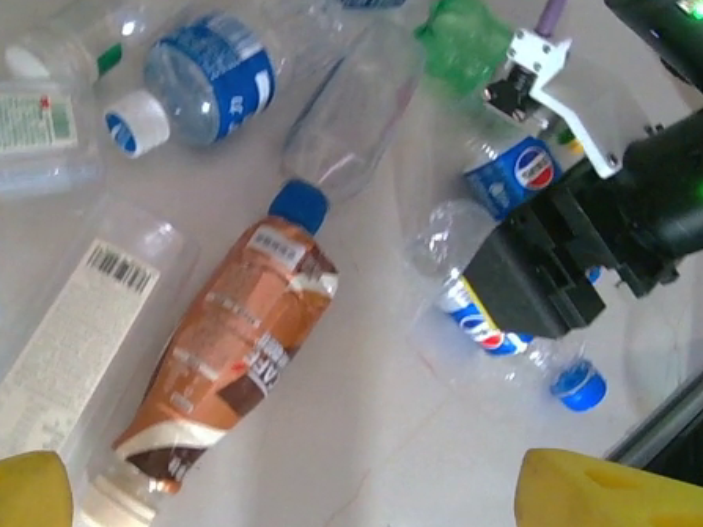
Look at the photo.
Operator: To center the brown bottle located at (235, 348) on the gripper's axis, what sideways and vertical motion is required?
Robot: The gripper should go 2.4 cm to the left and 9.0 cm down.
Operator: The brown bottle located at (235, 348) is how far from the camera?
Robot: Its depth is about 28.3 cm.
